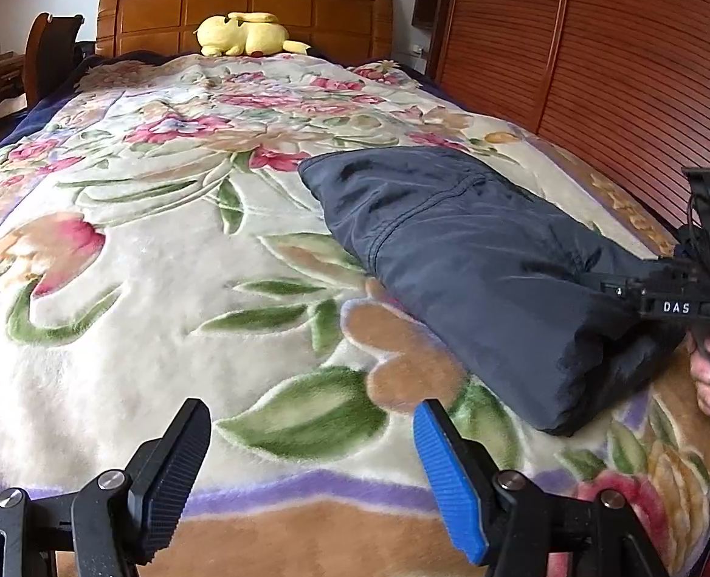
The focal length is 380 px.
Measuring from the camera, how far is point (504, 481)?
0.073 metres

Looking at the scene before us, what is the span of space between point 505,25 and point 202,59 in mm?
1088

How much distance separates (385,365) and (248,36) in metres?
1.458

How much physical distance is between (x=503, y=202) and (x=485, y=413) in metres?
0.168

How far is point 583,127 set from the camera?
832 millimetres

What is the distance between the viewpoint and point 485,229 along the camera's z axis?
25.4 centimetres

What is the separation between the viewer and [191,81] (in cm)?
97.1

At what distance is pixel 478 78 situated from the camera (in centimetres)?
118.5

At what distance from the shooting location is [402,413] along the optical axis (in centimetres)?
20.6

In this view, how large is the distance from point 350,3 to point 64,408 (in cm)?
185.1

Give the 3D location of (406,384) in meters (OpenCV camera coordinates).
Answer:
(0.032, 0.059, 0.226)

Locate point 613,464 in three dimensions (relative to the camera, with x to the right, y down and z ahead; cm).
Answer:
(18.2, 11.4, 19.1)

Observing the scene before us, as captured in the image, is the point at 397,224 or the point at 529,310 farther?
the point at 397,224

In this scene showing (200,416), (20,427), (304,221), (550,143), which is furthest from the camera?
(550,143)

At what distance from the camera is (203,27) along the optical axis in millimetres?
1117

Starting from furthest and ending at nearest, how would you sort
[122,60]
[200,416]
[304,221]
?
1. [122,60]
2. [304,221]
3. [200,416]

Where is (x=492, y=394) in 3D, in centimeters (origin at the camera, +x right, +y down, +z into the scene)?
(9.2, 6.8, 23.0)

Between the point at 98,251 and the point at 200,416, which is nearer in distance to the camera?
the point at 200,416

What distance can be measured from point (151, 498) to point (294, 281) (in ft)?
0.763

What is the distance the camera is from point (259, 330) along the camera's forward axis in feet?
0.777

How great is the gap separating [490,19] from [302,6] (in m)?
0.817

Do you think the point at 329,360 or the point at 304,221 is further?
the point at 304,221

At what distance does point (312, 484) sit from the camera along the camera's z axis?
6.30 inches
